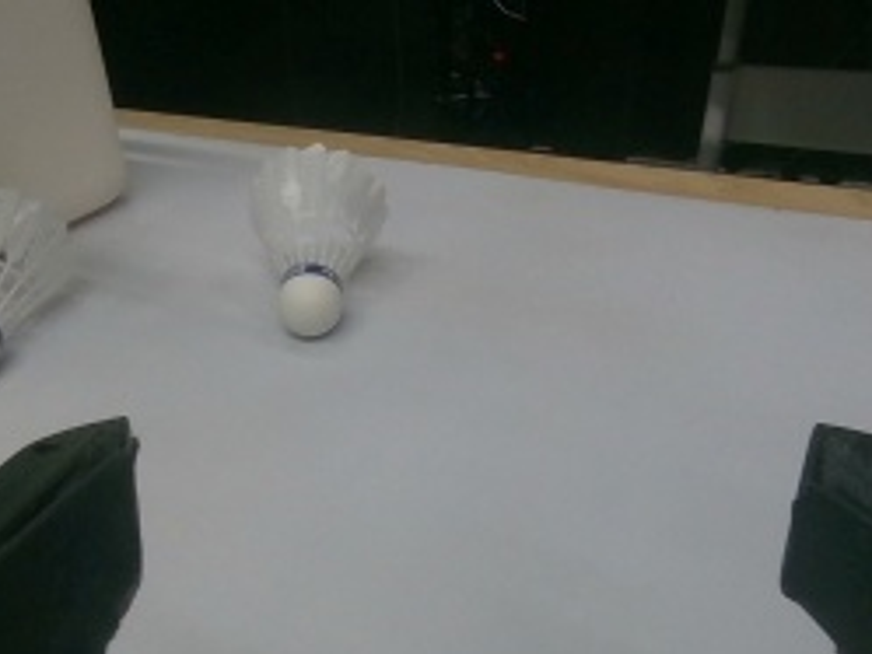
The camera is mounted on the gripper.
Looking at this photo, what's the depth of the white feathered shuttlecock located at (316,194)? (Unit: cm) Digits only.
32.2
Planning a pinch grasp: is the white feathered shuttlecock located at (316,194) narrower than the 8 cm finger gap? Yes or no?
yes
